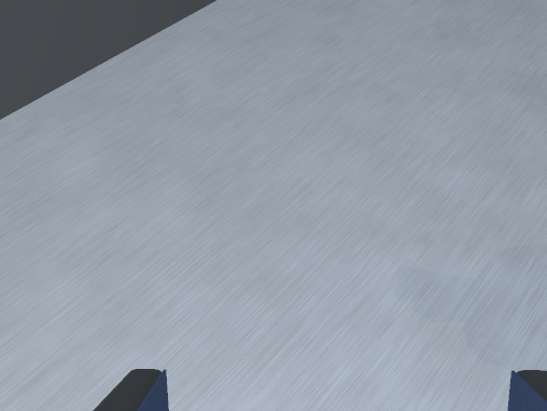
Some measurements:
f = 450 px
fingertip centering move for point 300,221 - 0.6 cm to the left, then 1.5 cm up.
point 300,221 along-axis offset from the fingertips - 23.9 cm.
